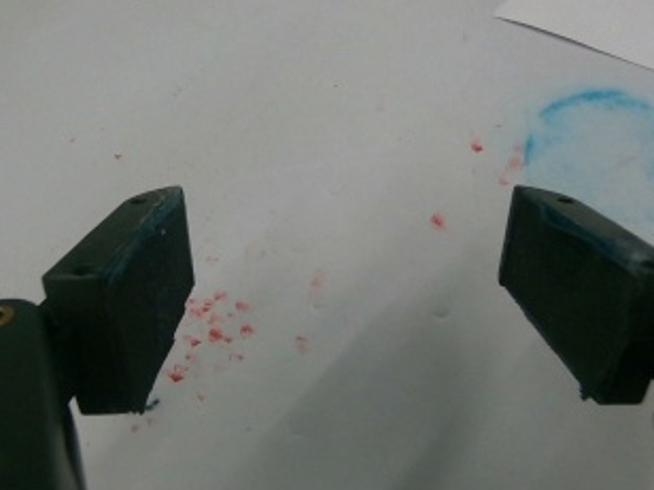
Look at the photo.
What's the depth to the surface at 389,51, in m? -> 0.178 m
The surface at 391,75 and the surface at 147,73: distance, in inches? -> 4.6 in
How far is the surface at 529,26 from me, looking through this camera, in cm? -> 16.5 cm
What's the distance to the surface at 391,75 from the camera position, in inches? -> 6.8 in
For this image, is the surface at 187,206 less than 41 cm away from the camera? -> yes
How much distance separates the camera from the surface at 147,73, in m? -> 0.213 m
